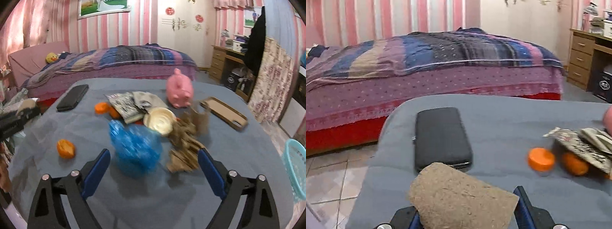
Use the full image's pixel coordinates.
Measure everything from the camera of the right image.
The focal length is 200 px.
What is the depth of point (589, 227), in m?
0.185
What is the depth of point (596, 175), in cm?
25.3
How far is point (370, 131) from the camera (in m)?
1.045
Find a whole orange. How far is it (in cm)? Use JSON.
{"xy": [576, 163], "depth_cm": 25.2}
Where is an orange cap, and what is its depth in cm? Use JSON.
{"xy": [541, 158], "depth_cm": 27.1}
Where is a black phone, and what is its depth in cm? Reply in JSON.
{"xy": [441, 138], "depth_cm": 30.4}
